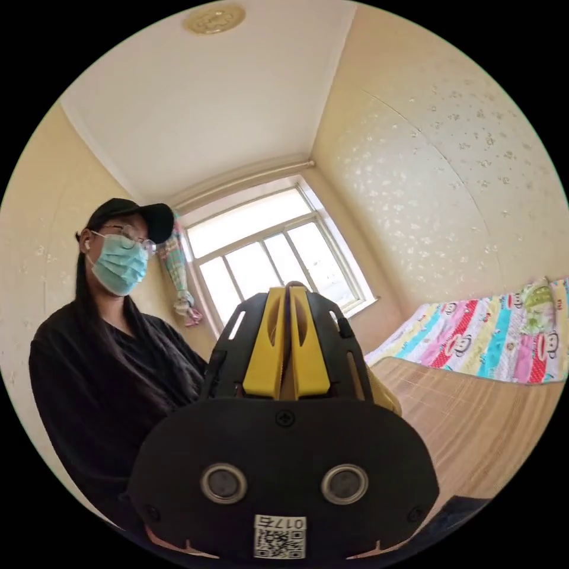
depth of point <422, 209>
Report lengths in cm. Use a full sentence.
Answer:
From where the picture was taken, point <422, 209> is about 101.7 cm away.
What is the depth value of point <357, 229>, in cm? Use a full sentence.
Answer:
The z-distance from the camera to point <357, 229> is 194.3 cm.
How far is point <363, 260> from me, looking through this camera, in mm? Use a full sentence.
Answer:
The distance between the lens and point <363, 260> is 1879 mm.
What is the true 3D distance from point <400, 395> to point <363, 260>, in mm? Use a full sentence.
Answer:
The vector from point <400, 395> to point <363, 260> has a length of 1617 mm.
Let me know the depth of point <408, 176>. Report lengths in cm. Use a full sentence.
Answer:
The camera is separated from point <408, 176> by 97.6 cm.
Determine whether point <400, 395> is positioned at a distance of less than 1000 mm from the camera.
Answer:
Yep
